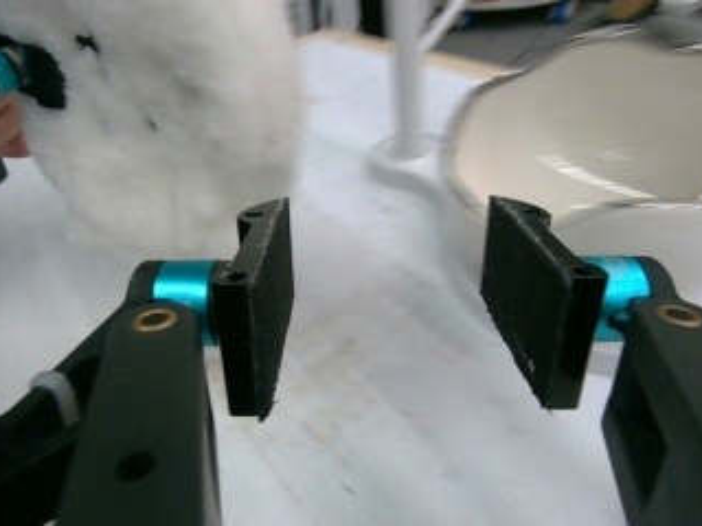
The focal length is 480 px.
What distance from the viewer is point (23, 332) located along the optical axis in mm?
275

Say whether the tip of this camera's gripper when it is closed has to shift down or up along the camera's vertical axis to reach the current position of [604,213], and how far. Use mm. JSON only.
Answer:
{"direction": "up", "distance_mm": 22}

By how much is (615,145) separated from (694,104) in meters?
0.04

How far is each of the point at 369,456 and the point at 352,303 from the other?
0.286 ft

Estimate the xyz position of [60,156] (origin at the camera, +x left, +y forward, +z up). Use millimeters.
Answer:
(119, 193, 43)

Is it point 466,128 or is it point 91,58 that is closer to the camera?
point 91,58

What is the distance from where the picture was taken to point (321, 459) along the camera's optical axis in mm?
193

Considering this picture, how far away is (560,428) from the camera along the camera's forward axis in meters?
0.19

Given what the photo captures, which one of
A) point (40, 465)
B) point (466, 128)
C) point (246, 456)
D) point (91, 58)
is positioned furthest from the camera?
point (466, 128)

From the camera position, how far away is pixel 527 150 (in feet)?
0.84

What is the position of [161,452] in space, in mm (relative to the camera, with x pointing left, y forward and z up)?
(21, 52, -21)

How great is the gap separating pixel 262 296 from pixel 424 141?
0.911ft

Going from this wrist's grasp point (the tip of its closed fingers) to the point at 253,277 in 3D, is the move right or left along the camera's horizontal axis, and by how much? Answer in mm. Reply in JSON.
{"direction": "left", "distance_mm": 25}

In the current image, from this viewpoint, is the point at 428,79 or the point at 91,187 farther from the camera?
the point at 428,79

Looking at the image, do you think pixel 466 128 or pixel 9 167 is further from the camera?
pixel 9 167

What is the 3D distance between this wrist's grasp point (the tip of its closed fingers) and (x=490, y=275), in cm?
2.7

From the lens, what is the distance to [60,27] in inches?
6.77

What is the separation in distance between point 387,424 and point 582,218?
4.42 inches

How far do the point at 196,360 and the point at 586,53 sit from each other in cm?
24.3

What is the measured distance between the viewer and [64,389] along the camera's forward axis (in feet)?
0.23

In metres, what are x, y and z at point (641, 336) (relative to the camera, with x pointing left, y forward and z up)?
(-0.044, 0.072, -0.011)

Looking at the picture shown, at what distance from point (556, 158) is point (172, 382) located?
0.798ft

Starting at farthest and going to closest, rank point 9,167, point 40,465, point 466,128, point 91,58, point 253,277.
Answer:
point 9,167 > point 466,128 > point 91,58 > point 253,277 > point 40,465

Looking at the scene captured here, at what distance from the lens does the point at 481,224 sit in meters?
0.19

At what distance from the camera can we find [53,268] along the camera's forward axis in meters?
0.32

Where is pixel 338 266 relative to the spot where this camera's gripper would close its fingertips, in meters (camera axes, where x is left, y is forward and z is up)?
(0.016, 0.169, 0.004)

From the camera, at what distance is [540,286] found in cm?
8.8
